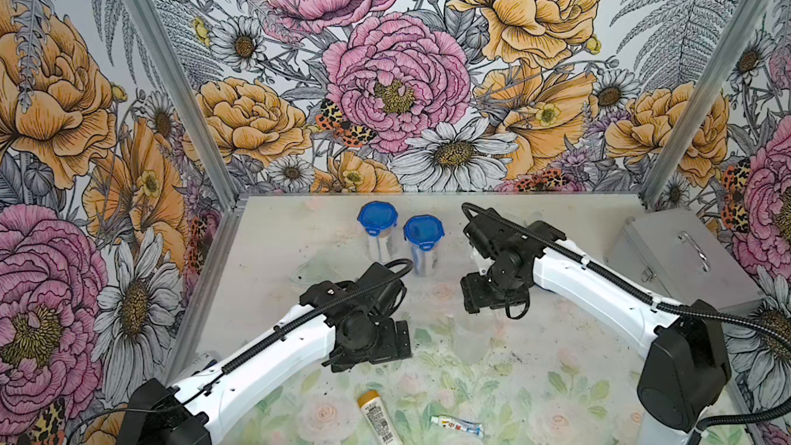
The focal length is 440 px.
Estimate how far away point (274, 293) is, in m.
1.030
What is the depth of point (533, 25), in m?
0.916
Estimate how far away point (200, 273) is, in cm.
112.3
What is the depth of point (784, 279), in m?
0.818
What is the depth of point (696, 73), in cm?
100.1
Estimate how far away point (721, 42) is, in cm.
93.9
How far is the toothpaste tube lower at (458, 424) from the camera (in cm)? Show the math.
Opposite edges: (430, 417), (485, 430)
Actual span ~ 10.4 cm
Span in pixels = sqrt((485 - 430)**2 + (430 - 417)**2) = 57 px
Depth = focal length * actual span / span in pixels = 440 * 10.4 / 57 = 80.3 cm
